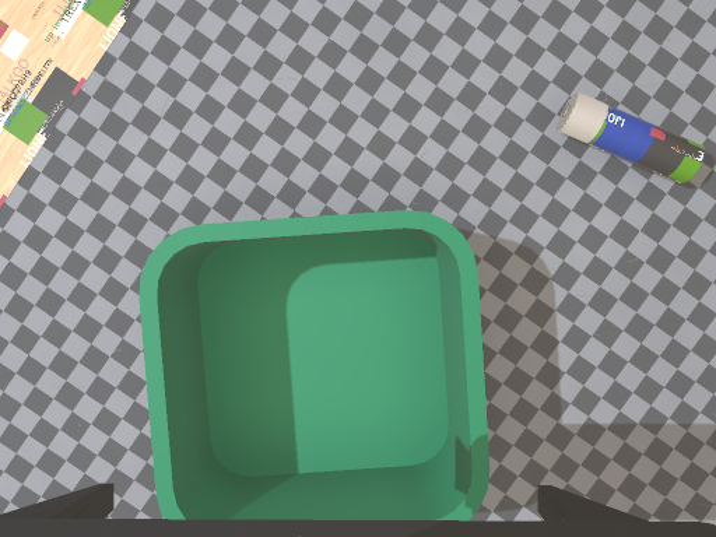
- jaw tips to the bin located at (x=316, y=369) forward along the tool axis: 16.9 centimetres
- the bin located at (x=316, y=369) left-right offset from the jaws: 1.6 centimetres to the left
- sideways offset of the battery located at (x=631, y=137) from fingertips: 14.2 centimetres to the right
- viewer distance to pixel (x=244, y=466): 32.3 centimetres
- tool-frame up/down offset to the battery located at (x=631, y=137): 12.1 centimetres up
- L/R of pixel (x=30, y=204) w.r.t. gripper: Left
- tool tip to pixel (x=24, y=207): 25.5 centimetres
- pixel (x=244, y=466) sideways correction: 5.5 centimetres to the left
